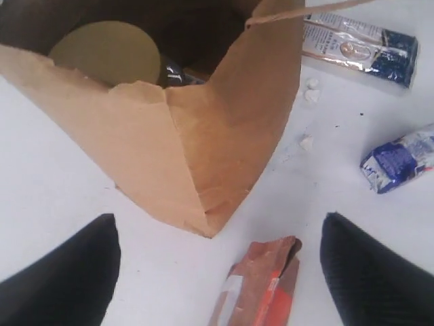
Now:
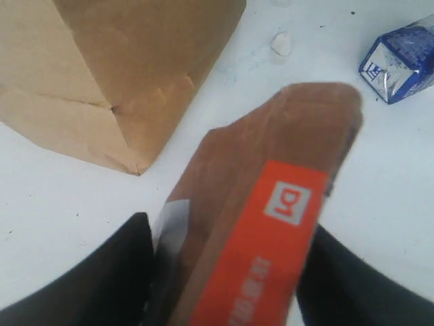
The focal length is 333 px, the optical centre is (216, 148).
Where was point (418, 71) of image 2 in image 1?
[394, 181]
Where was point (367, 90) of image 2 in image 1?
[365, 181]
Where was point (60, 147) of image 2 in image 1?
[166, 218]
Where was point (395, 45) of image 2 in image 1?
[380, 161]
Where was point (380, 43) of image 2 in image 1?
[372, 156]
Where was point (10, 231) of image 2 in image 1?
[140, 270]
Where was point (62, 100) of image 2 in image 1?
[178, 205]
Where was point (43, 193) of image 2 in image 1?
[156, 247]
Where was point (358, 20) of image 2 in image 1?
[365, 121]
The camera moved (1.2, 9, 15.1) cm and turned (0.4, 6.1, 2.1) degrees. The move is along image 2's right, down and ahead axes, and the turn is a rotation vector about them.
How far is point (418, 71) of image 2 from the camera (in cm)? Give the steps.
In image 1: (394, 181)
Lens distortion: small
Corrected for the turn = (394, 181) rotated by (-0.4, -6.1, -2.1) degrees = (352, 176)
Shift in y = 176 - 71 = 105 px
Pixels from centre = 176 - 148 = 28 px
Depth = (focal length * move down - pixels from centre * move ahead) / shift = (333 * 9 - 28 * 15.1) / 105 = (2997 - 422.8) / 105 = 2574.2 / 105 = 24.5 cm
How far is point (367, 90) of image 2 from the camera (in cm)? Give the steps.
In image 1: (365, 181)
Lens distortion: small
Corrected for the turn = (365, 181) rotated by (-0.4, -6.1, -2.1) degrees = (325, 177)
Shift in y = 177 - 90 = 87 px
Pixels from centre = 177 - 148 = 29 px
Depth = (focal length * move down - pixels from centre * move ahead) / shift = (333 * 9 - 29 * 15.1) / 87 = (2997 - 437.9) / 87 = 2559.1 / 87 = 29.4 cm
